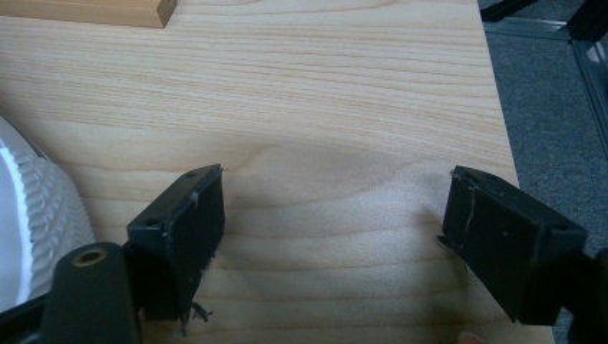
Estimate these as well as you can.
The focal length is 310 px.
the grey floor strip @ (x=551, y=79) camera depth (millimeters)	935
estimated depth of the spot at (x=188, y=257) (millimeters)	70
range to the spot at (x=59, y=95) (millimeters)	133
estimated depth of the spot at (x=309, y=102) (millimeters)	131
sensor-to-spot at (x=45, y=65) distance (millimeters)	142
